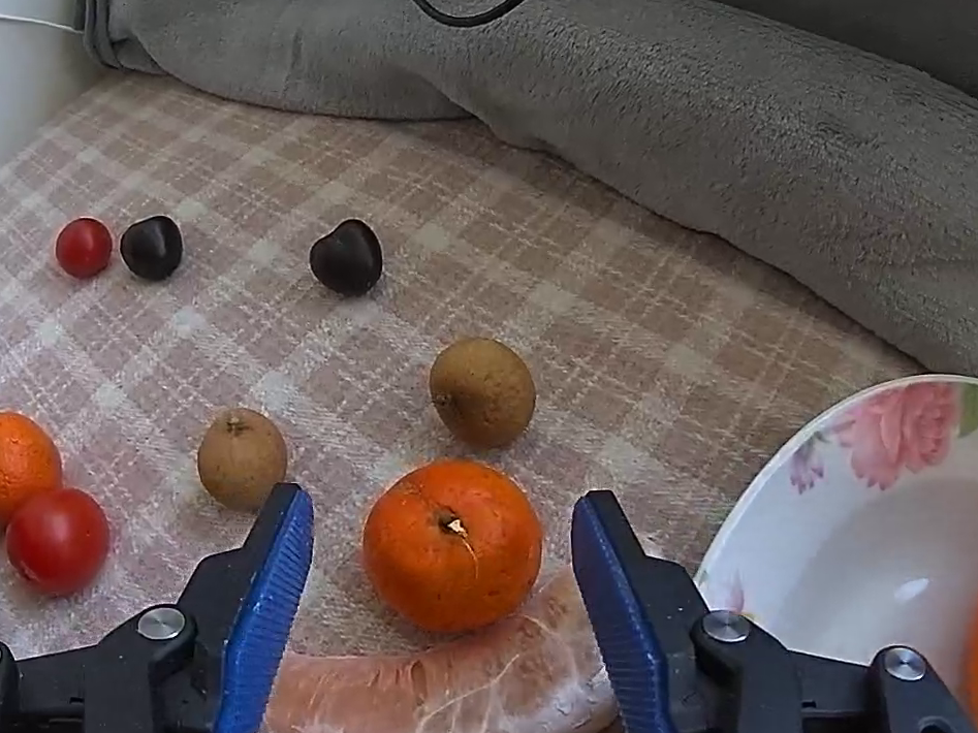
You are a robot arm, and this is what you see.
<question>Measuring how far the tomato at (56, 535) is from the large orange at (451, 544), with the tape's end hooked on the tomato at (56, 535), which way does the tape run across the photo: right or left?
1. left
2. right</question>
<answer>2</answer>
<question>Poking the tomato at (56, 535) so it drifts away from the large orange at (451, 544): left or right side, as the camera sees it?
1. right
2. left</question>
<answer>1</answer>
